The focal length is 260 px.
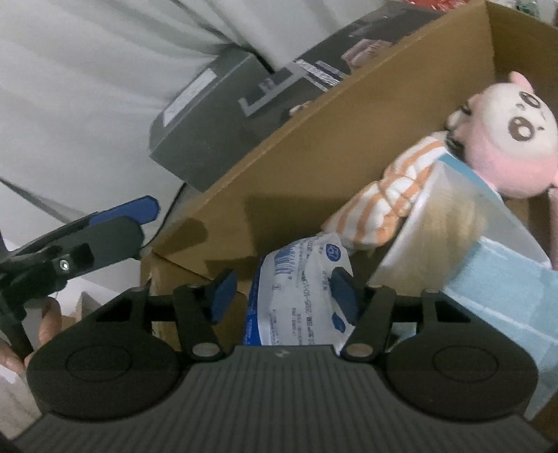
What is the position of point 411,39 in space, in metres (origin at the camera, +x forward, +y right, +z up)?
(0.146, 0.097, 0.139)

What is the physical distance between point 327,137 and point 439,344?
15.0 cm

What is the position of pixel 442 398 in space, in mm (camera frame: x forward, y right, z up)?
(38, 34, -38)

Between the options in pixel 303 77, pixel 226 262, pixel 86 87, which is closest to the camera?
pixel 226 262

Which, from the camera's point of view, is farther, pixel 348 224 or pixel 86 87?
pixel 86 87

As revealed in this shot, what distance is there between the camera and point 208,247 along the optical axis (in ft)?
0.63

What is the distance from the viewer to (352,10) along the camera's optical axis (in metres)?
0.95

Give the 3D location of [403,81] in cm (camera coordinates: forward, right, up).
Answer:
(16.3, 9.0, 10.6)

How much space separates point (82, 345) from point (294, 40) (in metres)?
1.30

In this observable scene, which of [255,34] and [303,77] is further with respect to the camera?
[255,34]

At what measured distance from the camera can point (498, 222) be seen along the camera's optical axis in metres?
0.13

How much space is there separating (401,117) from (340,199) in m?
0.09

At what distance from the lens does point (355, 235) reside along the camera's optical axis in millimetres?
205

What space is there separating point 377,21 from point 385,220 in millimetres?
575

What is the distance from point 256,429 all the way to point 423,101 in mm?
235

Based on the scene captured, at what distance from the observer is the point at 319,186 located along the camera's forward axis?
0.20 meters

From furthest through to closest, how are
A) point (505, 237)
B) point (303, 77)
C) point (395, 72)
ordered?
point (303, 77) → point (395, 72) → point (505, 237)

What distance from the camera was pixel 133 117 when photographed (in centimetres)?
108.5

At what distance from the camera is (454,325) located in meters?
0.06

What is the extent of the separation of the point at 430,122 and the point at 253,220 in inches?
7.01

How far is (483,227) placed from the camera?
0.14 m

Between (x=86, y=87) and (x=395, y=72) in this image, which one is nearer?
(x=395, y=72)

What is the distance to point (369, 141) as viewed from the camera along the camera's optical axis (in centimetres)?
18.7
